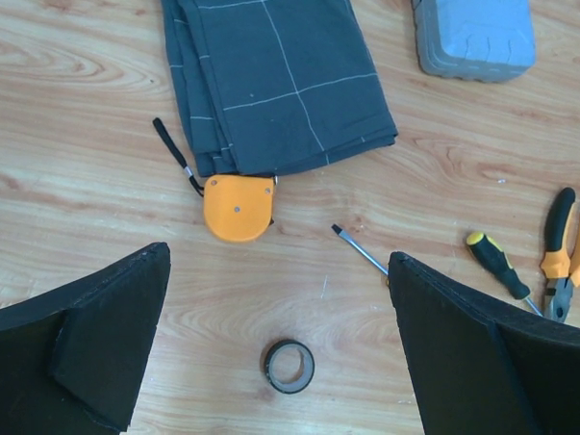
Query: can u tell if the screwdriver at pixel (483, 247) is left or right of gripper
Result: Right, that's it.
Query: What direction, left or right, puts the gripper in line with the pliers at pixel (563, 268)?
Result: The pliers at pixel (563, 268)? right.
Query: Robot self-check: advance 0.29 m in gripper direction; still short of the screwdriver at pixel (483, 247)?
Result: No
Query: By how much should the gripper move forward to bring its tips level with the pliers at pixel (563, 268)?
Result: Approximately 0.123 m.
